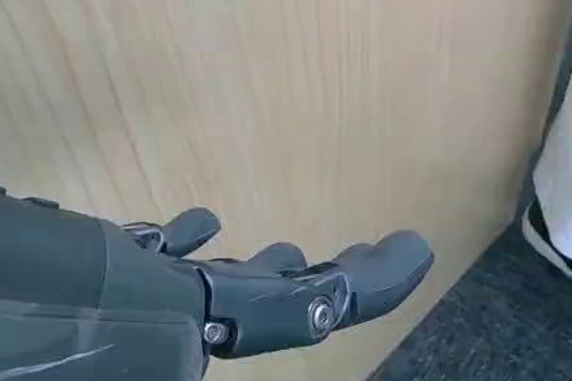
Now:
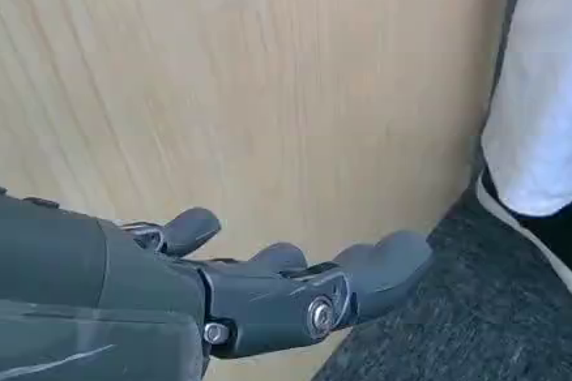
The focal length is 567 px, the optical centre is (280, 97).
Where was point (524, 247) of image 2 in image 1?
[570, 290]
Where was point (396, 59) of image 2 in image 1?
[449, 92]
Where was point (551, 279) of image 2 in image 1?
out of view
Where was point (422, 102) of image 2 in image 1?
[473, 135]
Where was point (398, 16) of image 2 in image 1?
[456, 48]
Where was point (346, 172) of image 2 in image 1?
[388, 208]
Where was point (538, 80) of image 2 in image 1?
out of view
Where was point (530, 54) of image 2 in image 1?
out of view
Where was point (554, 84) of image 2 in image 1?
out of view
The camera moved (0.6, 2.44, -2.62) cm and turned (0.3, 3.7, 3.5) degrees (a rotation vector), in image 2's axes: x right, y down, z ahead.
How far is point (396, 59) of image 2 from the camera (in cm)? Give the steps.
Same point in image 1: (449, 92)
Lens distortion: small
With the camera's turn undone = (449, 92) rotated by (-0.3, -3.7, -3.5) degrees = (409, 86)
Disparity in y = 86 - 59 = 27 px
Pixels from centre = 86 - 97 = -11 px
Depth = (focal length × move down - pixels from centre × move ahead) / disparity = (567 × 2.44 - (-11) × (-2.62)) / 27 = (1383.48 - 28.82) / 27 = 1354.66 / 27 = 50.2 cm
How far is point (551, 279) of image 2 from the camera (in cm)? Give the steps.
Same point in image 1: out of view, so can't triangulate
Depth by eye ≈ 71.8 cm
